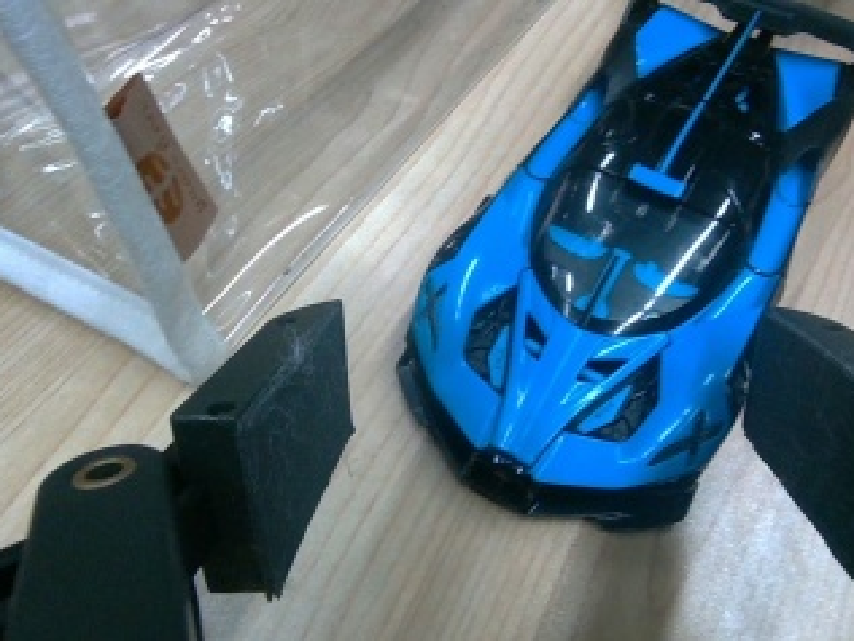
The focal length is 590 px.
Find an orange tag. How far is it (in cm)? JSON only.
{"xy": [184, 206], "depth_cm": 11.3}
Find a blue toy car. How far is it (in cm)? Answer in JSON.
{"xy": [602, 289], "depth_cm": 11.6}
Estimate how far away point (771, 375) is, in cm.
8.7
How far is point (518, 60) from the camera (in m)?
0.195
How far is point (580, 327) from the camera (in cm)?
11.3
